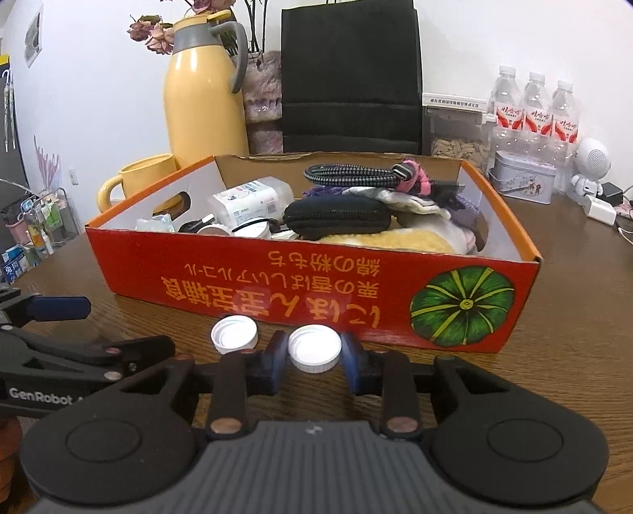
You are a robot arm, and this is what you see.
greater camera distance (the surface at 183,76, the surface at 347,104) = the surface at 347,104
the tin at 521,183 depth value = 0.39 m
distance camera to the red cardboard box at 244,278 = 0.17 m
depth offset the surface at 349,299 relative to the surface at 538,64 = -0.20 m
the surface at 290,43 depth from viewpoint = 0.45 m
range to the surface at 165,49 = 0.41 m
